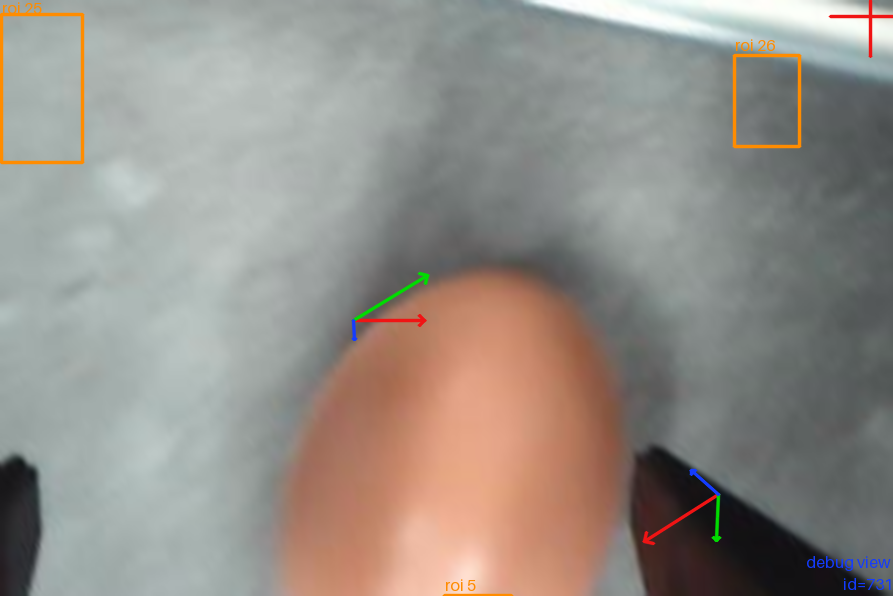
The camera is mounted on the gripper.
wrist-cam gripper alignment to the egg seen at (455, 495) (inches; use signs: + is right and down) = (0.6, 0.5)
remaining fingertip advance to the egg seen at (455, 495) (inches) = 0.8
